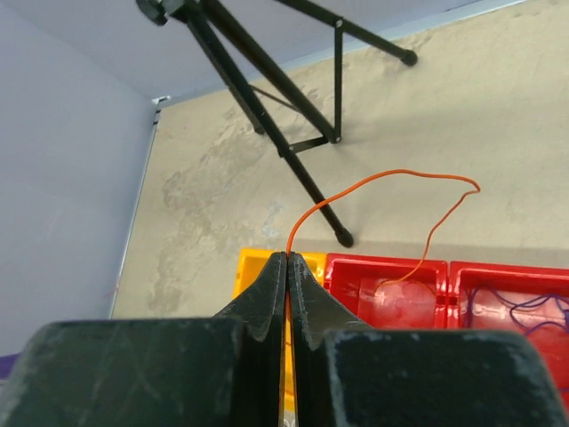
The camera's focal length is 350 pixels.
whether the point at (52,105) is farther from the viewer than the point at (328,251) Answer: yes
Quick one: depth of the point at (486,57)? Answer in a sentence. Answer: The camera is 0.418 m from the point at (486,57).
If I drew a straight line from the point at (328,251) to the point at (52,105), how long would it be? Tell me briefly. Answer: Just about 0.591 m.
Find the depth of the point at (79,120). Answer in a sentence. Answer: I'd say 0.690 m.
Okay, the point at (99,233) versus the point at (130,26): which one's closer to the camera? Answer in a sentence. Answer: The point at (130,26) sits closer.
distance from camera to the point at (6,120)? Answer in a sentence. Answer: It's about 0.591 m away.
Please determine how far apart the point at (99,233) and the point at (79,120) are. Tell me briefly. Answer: Best guess: 0.229 m.
